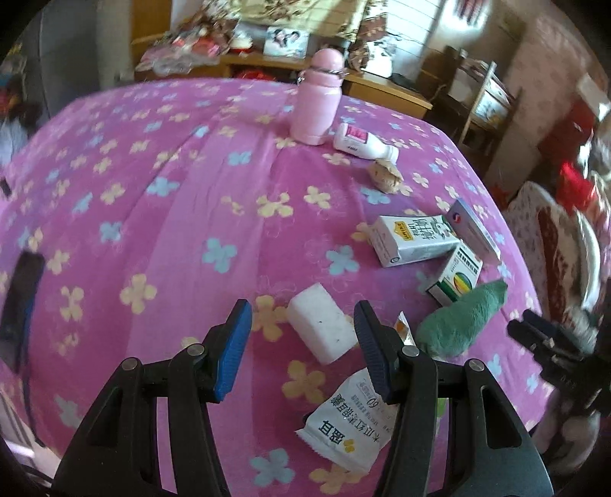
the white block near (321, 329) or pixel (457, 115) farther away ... Pixel (457, 115)
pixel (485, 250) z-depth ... 0.28 metres
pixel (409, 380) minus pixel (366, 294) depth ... -0.17 metres
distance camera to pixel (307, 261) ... 0.24 metres
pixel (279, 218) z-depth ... 0.27 metres
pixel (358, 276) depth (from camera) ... 0.24 metres
